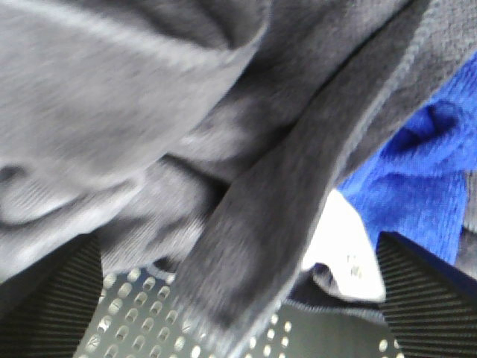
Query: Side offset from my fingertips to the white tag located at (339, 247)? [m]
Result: Right: 0.031 m
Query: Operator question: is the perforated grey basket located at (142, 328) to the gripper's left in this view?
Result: Yep
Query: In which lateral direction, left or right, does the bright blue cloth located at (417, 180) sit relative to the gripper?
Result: Right
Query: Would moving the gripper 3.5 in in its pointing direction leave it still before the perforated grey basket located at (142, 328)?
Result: Nope
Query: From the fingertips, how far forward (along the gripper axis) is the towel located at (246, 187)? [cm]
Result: 2.8 cm
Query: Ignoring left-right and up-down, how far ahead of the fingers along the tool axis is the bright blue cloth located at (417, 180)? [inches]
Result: 1.3 in
